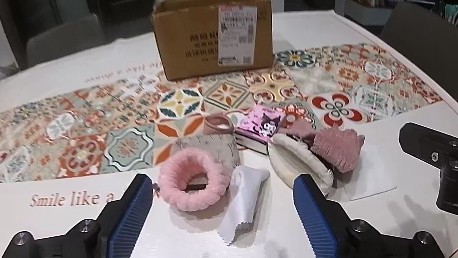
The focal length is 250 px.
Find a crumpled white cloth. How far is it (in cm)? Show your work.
Pixel: (243, 202)
Endpoints: (229, 200), (256, 210)
Span in the image = √((256 - 229)² + (210 - 200)²) = 29 px
Actual span ≈ 3.0 cm
Depth = focal length · actual span / span in the image = 250 · 3.0 / 29 = 25.9 cm
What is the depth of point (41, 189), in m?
0.32
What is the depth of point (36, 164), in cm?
36.0
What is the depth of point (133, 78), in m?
0.55
